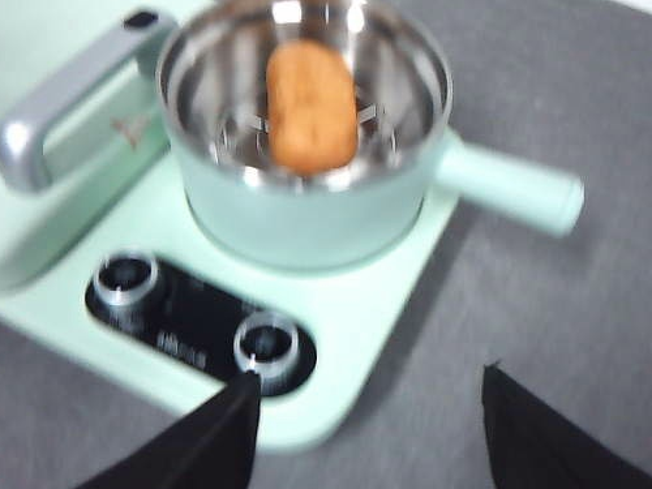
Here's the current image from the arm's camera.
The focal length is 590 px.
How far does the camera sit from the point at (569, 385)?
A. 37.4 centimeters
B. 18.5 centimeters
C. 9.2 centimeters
A
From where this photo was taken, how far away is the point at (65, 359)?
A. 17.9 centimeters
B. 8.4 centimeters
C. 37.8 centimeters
C
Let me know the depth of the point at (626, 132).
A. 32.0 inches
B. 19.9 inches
B
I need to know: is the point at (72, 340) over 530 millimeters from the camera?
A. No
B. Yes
A
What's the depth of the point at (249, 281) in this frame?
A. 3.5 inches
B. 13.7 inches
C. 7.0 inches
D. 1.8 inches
B
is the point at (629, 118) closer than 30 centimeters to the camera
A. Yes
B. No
B
